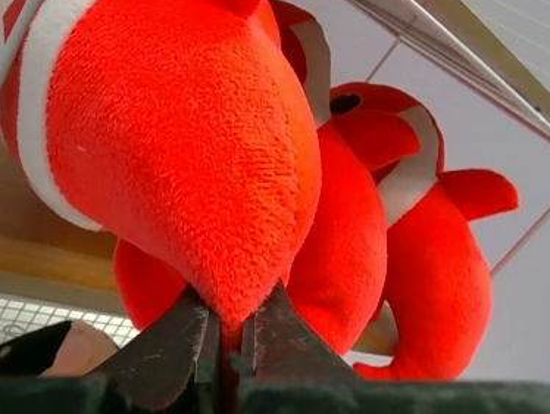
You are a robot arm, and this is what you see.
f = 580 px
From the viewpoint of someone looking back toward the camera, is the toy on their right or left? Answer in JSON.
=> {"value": "left"}
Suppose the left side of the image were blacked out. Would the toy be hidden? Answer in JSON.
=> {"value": "no"}
